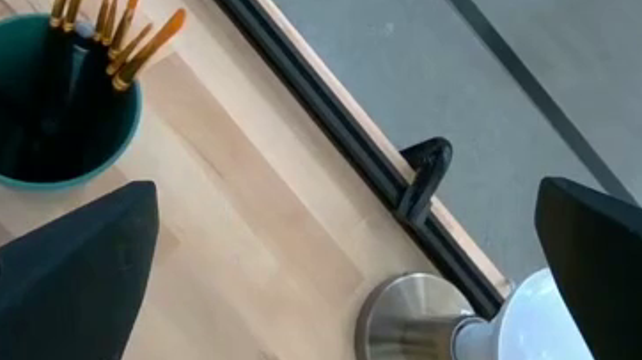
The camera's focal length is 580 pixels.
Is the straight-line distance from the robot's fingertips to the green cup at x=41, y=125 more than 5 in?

yes

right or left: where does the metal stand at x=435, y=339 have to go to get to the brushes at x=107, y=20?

left

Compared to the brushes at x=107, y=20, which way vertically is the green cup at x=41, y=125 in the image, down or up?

down

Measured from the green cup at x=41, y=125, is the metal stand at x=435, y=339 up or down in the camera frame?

down

